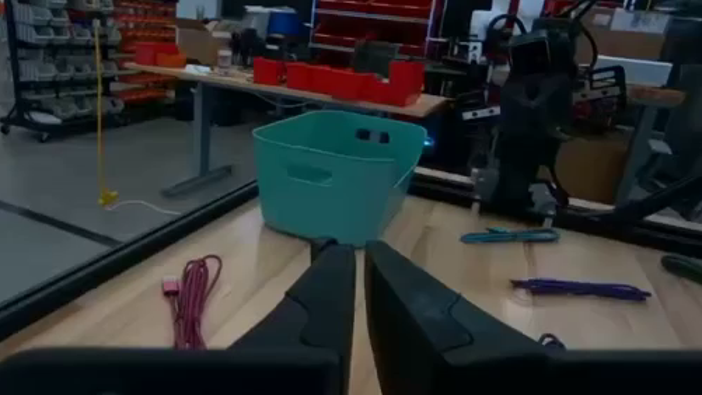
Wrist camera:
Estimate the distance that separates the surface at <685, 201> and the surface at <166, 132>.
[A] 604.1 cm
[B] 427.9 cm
B

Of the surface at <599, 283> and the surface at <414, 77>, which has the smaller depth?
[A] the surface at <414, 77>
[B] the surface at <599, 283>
B

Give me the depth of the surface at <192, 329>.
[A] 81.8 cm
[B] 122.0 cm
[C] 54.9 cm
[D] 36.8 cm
D

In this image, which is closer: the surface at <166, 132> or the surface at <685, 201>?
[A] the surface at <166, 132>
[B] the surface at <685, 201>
B

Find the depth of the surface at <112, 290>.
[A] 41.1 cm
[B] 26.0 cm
A

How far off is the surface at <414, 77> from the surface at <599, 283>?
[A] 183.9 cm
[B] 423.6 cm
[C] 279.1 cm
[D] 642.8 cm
A

